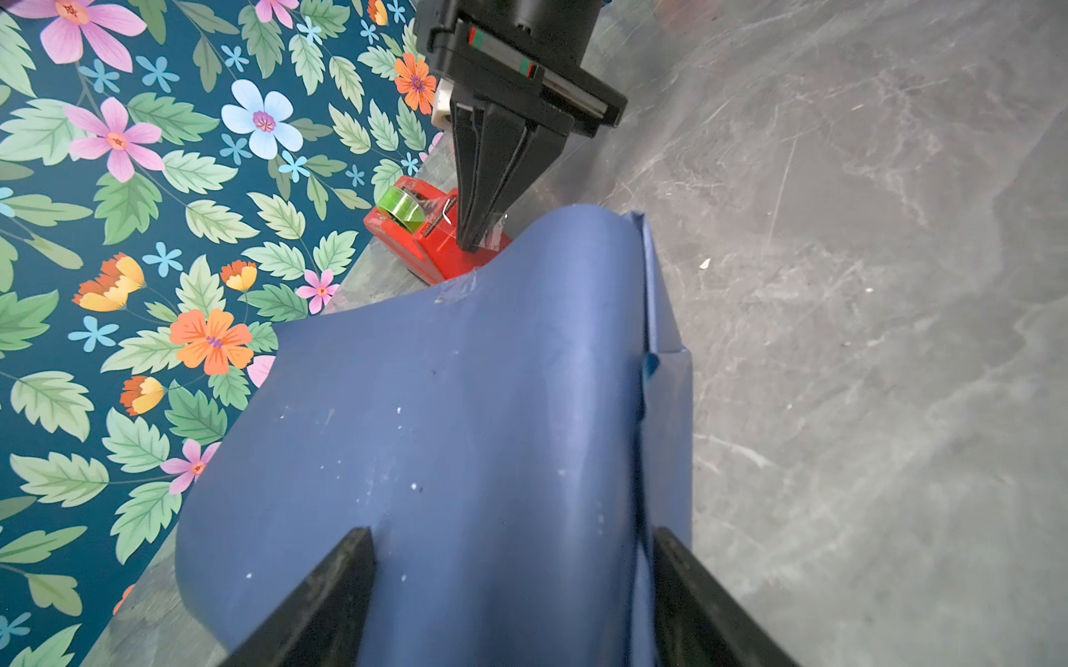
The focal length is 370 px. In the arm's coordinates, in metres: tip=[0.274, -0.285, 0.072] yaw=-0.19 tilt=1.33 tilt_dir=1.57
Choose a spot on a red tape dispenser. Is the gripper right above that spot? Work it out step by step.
Red tape dispenser: pixel (428, 248)
Going straight down, the gripper lands at: (510, 552)
Gap right in the picture ≈ -0.060 m
Gap up in the picture ≈ 0.181 m
Picture right, in the arm's axes = (cos(yaw), sin(yaw)) = (cos(-0.19), sin(-0.19)) = (0.982, -0.189)
Picture up, in the arm's axes = (-sin(yaw), cos(yaw)) = (0.189, 0.982)
Move = gap right × picture right + gap up × picture up = -0.060 × (0.982, -0.189) + 0.181 × (0.189, 0.982) = (-0.025, 0.189) m
New position = tip + move = (0.274, -0.285) + (-0.025, 0.189) = (0.249, -0.096) m
Length of the move = √((-0.025)² + 0.189²) = 0.191 m
Lined up (within 0.02 m)? 0.191 ≥ 0.02, so no
